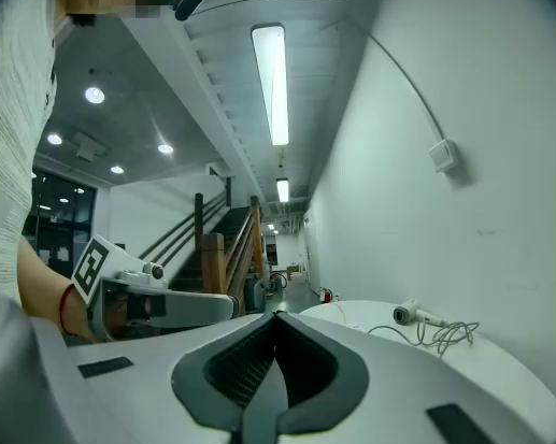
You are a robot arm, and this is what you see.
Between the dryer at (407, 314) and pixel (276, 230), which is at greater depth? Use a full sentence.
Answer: Checking the dryer at (407, 314) against pixel (276, 230), the farther from the camera turns out to be pixel (276, 230).
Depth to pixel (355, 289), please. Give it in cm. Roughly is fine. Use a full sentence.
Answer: From the viewpoint of this photo, pixel (355, 289) is 126 centimetres away.
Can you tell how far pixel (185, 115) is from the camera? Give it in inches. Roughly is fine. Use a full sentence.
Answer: The camera is separated from pixel (185, 115) by 66 inches.
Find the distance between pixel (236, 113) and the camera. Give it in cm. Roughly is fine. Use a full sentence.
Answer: From where the picture was taken, pixel (236, 113) is about 147 centimetres away.
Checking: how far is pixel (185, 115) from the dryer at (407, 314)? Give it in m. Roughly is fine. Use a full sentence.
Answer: A straight line from pixel (185, 115) to the dryer at (407, 314) would be 2.64 metres long.
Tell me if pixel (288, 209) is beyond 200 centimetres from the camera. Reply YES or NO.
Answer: YES.
